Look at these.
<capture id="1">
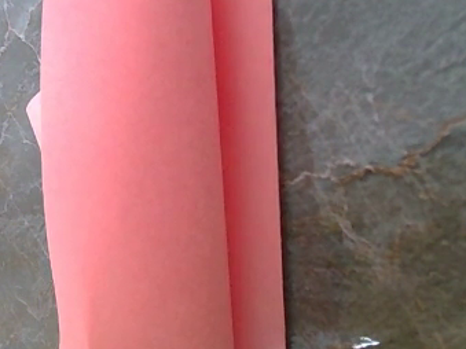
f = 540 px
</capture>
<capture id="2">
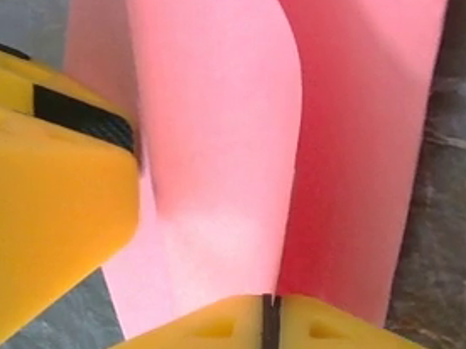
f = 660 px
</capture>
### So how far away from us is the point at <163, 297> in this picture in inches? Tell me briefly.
Roughly 5.6 inches from the viewpoint.

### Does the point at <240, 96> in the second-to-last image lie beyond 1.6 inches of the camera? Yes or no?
yes

